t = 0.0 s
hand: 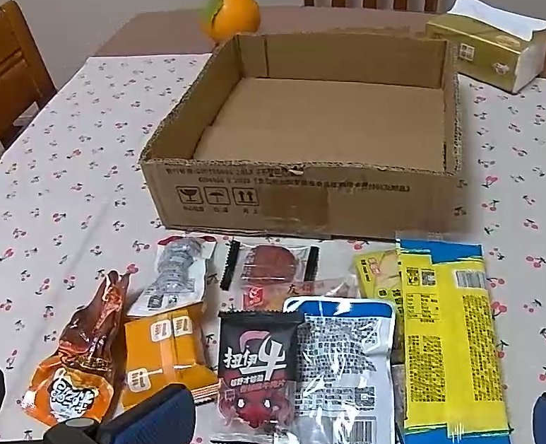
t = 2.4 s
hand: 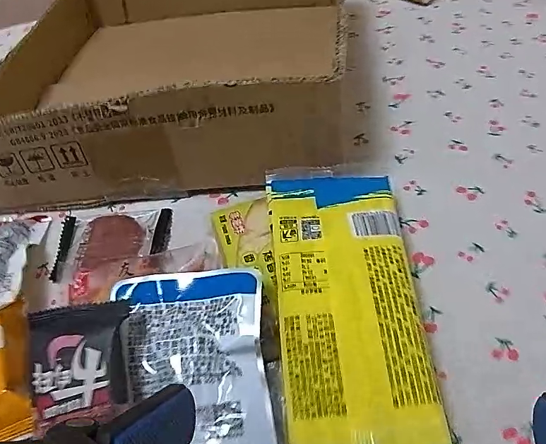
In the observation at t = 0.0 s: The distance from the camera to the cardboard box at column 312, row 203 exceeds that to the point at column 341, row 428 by 0.102 m.
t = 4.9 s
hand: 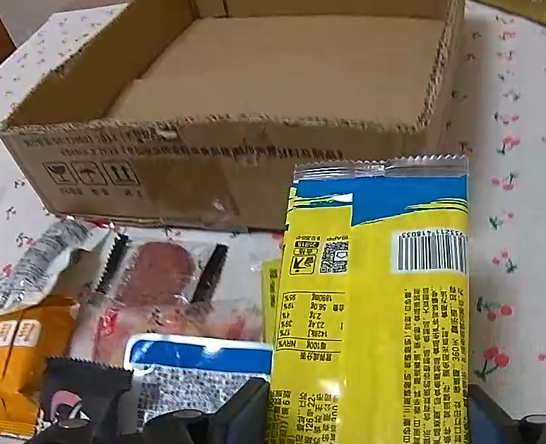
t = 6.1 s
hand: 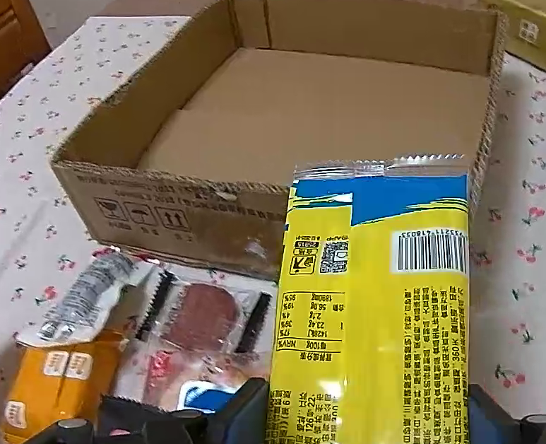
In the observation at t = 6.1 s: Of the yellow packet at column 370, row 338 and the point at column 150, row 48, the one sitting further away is the point at column 150, row 48.
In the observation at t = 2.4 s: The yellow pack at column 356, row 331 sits 0.217 m from the camera.
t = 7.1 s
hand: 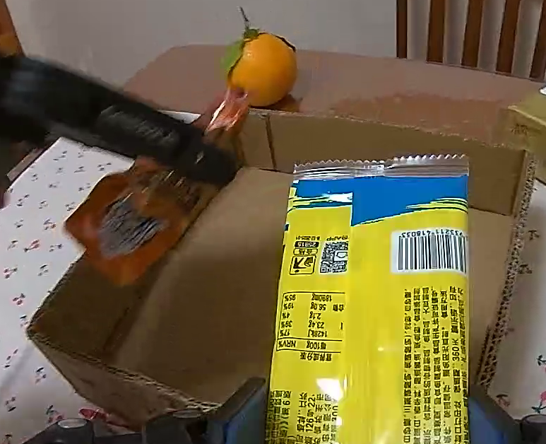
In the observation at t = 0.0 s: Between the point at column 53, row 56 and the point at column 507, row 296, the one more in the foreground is the point at column 507, row 296.
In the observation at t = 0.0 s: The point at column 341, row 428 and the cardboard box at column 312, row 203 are 0.175 m apart.
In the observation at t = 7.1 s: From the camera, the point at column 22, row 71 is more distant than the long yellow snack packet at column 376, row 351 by 0.026 m.
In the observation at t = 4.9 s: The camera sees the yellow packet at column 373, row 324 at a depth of 0.140 m.
